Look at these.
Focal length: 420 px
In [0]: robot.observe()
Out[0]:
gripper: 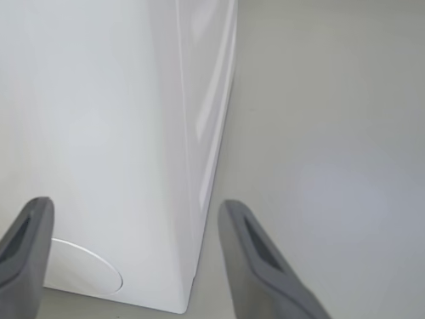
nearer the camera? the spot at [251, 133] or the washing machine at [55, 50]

The washing machine at [55, 50].

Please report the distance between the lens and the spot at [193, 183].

31.0 centimetres.

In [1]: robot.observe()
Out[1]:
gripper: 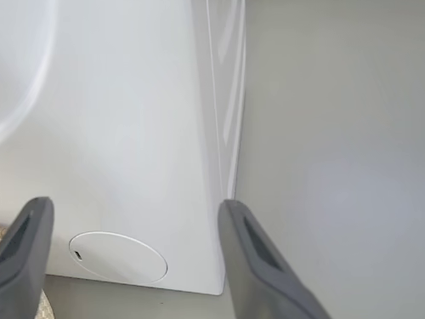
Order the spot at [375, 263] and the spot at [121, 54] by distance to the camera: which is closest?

The spot at [121, 54].

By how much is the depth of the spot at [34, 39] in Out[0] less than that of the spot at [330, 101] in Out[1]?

50.0 centimetres.

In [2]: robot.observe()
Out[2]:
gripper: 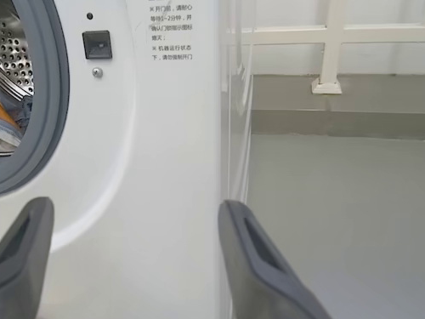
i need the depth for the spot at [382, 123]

104.1 centimetres.

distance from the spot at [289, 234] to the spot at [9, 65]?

55.8 centimetres.

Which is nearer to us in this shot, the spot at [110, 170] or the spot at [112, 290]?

The spot at [110, 170].

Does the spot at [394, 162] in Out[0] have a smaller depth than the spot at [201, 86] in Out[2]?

No.

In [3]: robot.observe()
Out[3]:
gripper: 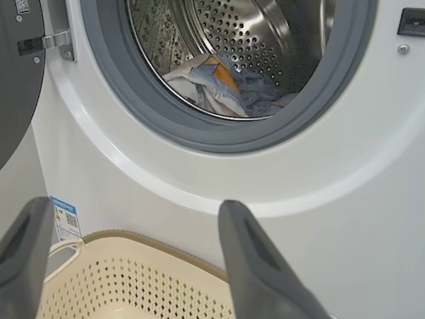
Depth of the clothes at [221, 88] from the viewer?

57.9 centimetres.

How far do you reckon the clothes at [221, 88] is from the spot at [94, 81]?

17.5 centimetres.

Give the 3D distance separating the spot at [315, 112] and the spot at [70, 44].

30.0 centimetres.

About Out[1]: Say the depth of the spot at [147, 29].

21.9 centimetres.

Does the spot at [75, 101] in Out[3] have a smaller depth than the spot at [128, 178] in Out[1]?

No.

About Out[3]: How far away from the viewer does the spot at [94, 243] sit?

56.7 centimetres.

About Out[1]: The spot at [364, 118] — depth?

64.2 centimetres.

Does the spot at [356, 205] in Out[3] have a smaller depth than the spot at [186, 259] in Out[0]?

No.

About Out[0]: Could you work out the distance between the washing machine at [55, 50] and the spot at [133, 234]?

14.4 centimetres.

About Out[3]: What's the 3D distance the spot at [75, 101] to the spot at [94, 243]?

20.1 centimetres.

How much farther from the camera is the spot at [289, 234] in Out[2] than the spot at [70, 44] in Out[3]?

27.8 centimetres.

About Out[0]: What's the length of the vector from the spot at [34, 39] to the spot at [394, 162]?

44.9 centimetres.

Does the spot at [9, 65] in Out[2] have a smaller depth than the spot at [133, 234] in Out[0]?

No.

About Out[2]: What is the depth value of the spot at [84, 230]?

37.3 centimetres.

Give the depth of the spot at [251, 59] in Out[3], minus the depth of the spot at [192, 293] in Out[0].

32.5 centimetres.

